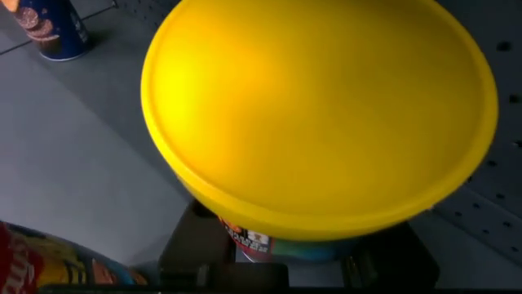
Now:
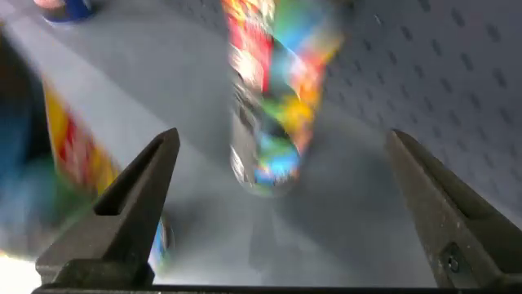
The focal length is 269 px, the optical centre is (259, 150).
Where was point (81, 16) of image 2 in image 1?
[80, 52]
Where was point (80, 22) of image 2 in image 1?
[77, 57]
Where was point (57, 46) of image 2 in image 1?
[51, 83]
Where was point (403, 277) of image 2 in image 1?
out of view
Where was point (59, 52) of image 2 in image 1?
[53, 89]
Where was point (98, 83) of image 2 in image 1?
[89, 124]
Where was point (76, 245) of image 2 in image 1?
on the gripper
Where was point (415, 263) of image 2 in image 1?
out of view
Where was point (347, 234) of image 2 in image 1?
out of view
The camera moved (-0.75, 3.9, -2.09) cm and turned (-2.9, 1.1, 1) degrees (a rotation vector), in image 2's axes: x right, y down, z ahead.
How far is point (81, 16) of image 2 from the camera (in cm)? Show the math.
Match in image 1: (80, 52)
Lens distortion: small
Without the rotation = (80, 52) rotated by (2.9, -1.1, -1) degrees = (67, 38)
Disparity in y = 38 - 16 = 22 px
Pixels from centre = 38 - 150 = -112 px
Depth = (focal length * move down - pixels from centre * move ahead) / disparity = (269 * 3.9 - (-112) * (-2.09)) / 22 = (1049.1 - 234.08) / 22 = 815.02 / 22 = 37.0 cm
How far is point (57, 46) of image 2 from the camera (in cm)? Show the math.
Match in image 1: (51, 83)
Lens distortion: small
Without the rotation = (51, 83) rotated by (2.9, -1.1, -1) degrees = (38, 71)
Disparity in y = 71 - 46 = 25 px
Pixels from centre = 71 - 150 = -79 px
Depth = (focal length * move down - pixels from centre * move ahead) / disparity = (269 * 3.9 - (-79) * (-2.09)) / 25 = (1049.1 - 165.11) / 25 = 883.99 / 25 = 35.4 cm
